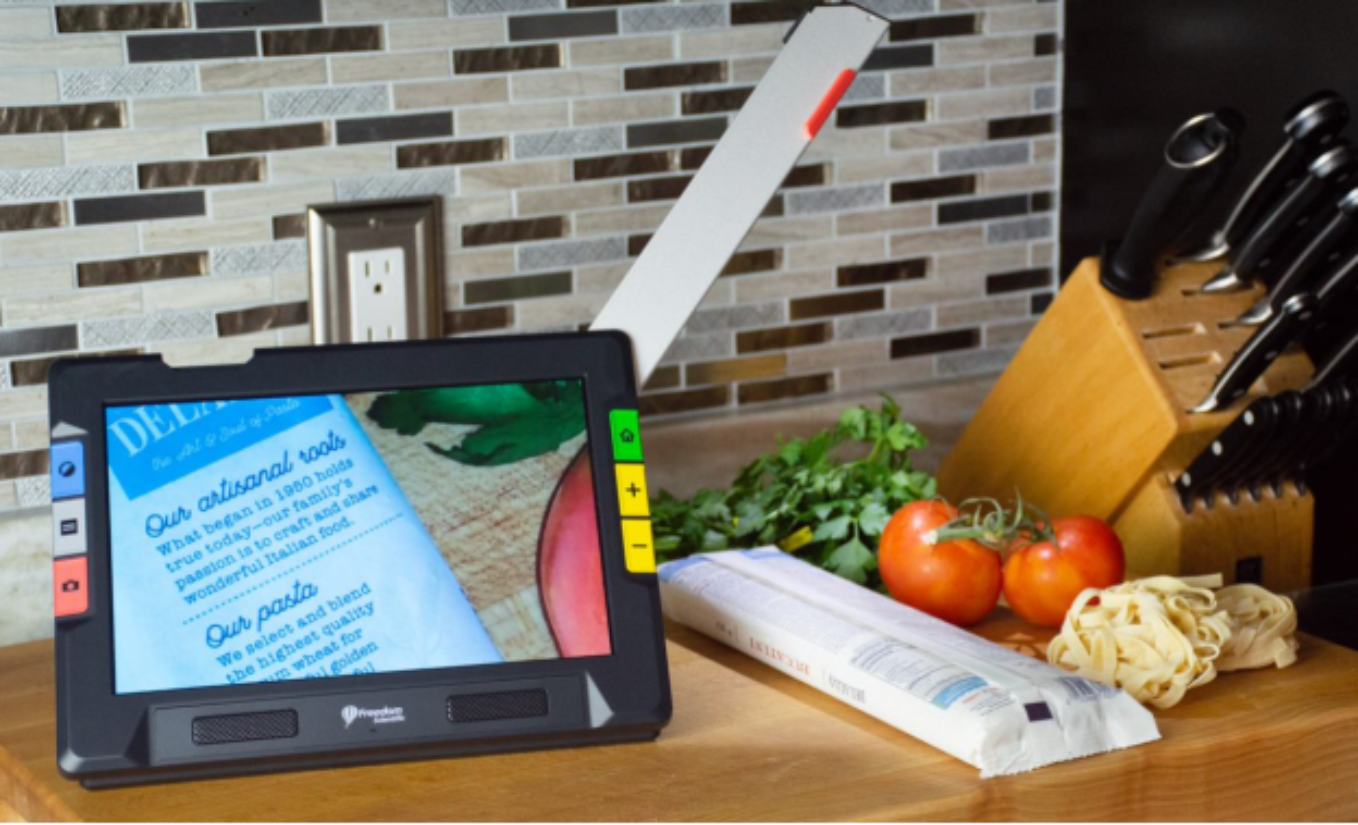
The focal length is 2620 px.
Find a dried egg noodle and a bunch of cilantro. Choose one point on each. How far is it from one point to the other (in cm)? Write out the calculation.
Dried egg noodle: pixel (1174, 636), depth ≈ 114.2 cm
Bunch of cilantro: pixel (808, 497), depth ≈ 134.0 cm
Offset across the image ≈ 15.9 cm
Depth offset = 134.0 - 114.2 = 19.8 cm
Distance = √(offset across the image² + depth offset²) = √(15.9² + 19.8²) = 25.4 cm
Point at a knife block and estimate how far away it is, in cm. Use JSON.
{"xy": [1130, 425], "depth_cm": 134.3}
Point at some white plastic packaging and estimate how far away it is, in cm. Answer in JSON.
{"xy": [904, 665], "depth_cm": 111.0}
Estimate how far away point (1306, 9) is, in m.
1.361
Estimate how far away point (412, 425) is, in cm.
111.8
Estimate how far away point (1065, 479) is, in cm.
138.5
